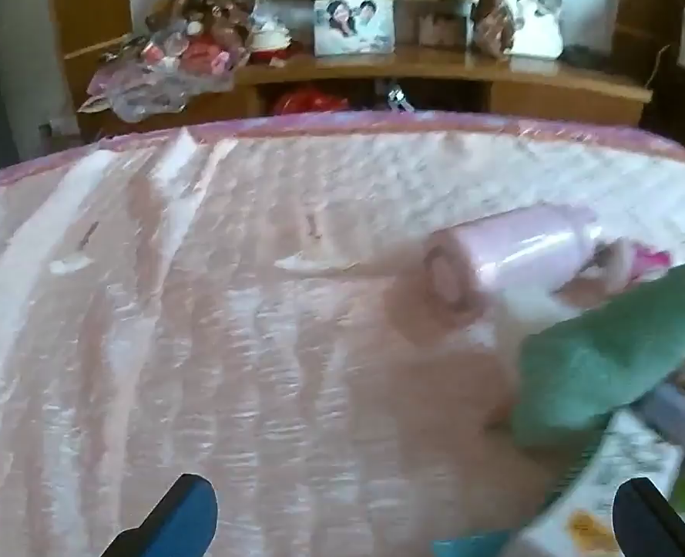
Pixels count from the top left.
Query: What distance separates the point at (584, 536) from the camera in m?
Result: The point at (584, 536) sits about 0.142 m away.
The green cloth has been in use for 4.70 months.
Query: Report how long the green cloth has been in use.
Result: 4.70 months
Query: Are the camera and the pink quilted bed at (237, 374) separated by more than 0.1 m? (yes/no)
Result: yes
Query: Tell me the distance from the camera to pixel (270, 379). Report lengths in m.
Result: 0.302 m from the camera.
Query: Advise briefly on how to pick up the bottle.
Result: Grip it around the middle, gently.
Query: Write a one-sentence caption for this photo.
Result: A pink bottle and a green cloth lie on a pale pink covered surface in front of a wooden cabinet.
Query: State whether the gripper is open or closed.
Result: Open
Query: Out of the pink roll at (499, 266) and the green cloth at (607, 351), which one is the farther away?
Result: The pink roll.
